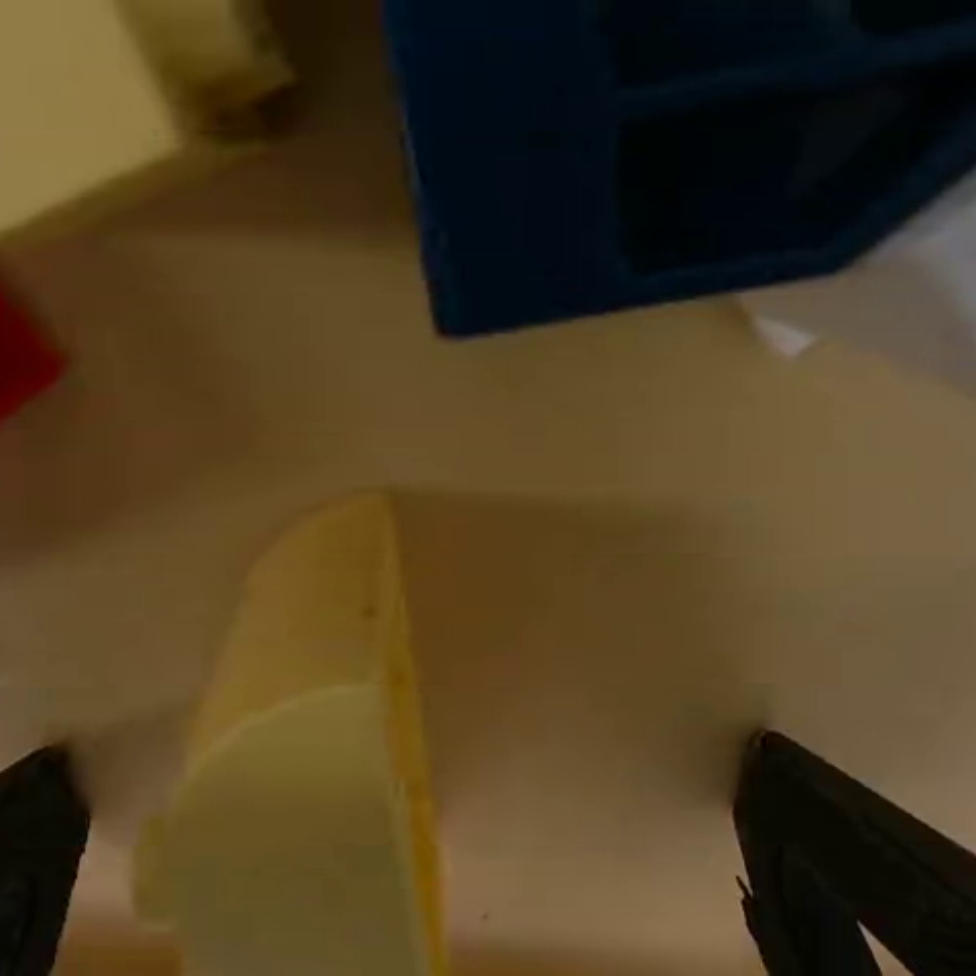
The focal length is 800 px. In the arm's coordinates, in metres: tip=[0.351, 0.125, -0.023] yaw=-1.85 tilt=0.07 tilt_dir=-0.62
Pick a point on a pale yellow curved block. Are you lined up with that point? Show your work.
Pale yellow curved block: pixel (308, 816)
Spot straight below the gripper: (407, 782)
Offset right in the image: about -0.008 m
Offset up in the image: about 0.027 m (as if seen from straight overhead; perspective puts the point's pixel below the landing spot)
Image right, in the arm's axes = (cos(yaw), sin(yaw)) = (cos(-1.85), sin(-1.85)) = (-0.276, -0.961)
Image up, in the arm's axes = (-sin(yaw), cos(yaw)) = (0.961, -0.276)
Move = offset right * image right + offset up * image up = -0.008 * (-0.276, -0.961) + 0.027 * (0.961, -0.276) = (0.028, 0.000) m
New position = tip + move = (0.351, 0.125) + (0.028, 0.000) = (0.379, 0.125) m
Length of the move = sqrt(0.028^2 + 0.000^2) = 0.028 m
Lined up (within 0.02 m)? 0.028 >= 0.02, so no
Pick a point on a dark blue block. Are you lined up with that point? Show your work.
Dark blue block: pixel (550, 184)
Spot straight below the gripper: (407, 782)
Offset right in the image: about 0.006 m
Offset up in the image: about 0.067 m
Image right, in the arm's axes = (cos(yaw), sin(yaw)) = (cos(-1.85), sin(-1.85)) = (-0.276, -0.961)
Image up, in the arm's axes = (-sin(yaw), cos(yaw)) = (0.961, -0.276)
Move = offset right * image right + offset up * image up = 0.006 * (-0.276, -0.961) + 0.067 * (0.961, -0.276) = (0.063, -0.024) m
New position = tip + move = (0.351, 0.125) + (0.063, -0.024) = (0.414, 0.101) m
Length of the move = sqrt(0.063^2 + (-0.024)^2) = 0.067 m
Lined up (within 0.02 m)? 0.067 >= 0.02, so no
